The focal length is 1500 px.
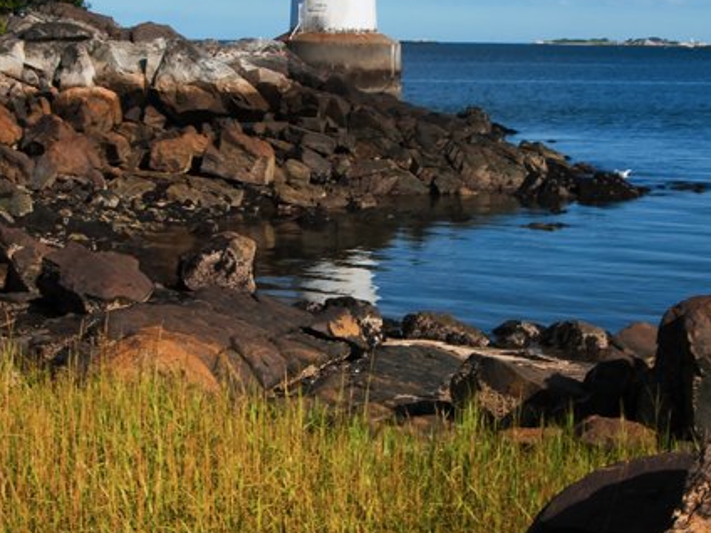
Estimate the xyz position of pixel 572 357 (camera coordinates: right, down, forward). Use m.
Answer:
(2.42, 1.02, 16.65)

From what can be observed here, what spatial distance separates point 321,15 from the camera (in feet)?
181

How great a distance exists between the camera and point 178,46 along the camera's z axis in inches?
1504

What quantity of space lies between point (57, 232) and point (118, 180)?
445cm

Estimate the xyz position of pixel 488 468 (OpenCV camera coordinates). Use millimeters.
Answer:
(705, 1063, 7952)

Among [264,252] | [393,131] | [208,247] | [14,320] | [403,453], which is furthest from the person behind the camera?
[393,131]

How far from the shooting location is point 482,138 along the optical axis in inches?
1578

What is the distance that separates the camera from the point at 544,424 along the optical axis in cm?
1133

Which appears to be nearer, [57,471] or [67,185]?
[57,471]

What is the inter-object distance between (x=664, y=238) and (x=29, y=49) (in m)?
16.7

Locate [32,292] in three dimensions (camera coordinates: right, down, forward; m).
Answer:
(-3.89, 0.30, 18.57)

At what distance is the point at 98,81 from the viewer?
36.5 metres

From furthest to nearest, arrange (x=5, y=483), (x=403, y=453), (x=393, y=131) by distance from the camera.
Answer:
(x=393, y=131), (x=403, y=453), (x=5, y=483)

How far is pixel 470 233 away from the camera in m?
30.3

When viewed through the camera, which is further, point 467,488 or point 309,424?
point 309,424

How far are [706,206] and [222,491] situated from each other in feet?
97.0

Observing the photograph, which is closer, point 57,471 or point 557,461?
point 57,471

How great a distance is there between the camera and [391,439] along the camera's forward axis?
30.6 ft

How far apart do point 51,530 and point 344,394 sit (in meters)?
6.06

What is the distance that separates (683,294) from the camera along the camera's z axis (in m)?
23.0

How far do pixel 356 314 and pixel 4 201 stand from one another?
1087 centimetres

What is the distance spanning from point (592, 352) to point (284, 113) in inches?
877

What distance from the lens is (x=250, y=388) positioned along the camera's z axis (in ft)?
38.2
